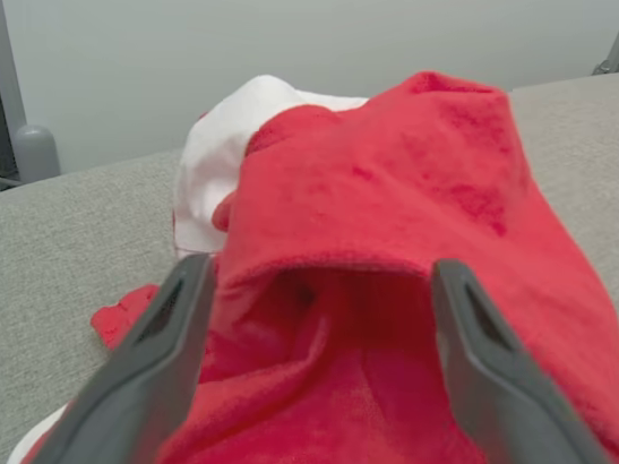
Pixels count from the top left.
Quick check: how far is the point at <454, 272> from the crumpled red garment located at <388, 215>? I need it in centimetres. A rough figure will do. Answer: 4 cm
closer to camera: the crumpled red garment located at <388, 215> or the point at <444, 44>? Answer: The crumpled red garment located at <388, 215>
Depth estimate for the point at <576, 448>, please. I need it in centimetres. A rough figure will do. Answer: 7 cm
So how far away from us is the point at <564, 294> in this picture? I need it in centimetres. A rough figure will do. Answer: 14 cm
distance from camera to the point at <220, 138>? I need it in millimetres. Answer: 188 mm
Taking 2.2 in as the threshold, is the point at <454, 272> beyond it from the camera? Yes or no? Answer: Yes
